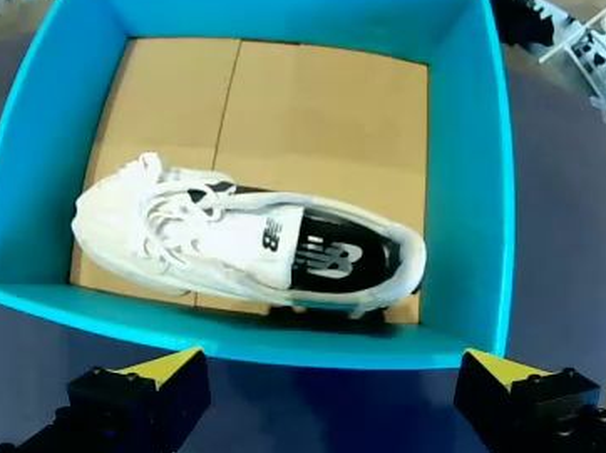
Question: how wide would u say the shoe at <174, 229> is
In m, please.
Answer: 0.070 m

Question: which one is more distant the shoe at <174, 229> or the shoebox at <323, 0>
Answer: The shoebox

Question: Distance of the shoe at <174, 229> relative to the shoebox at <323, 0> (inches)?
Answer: 9.5 in

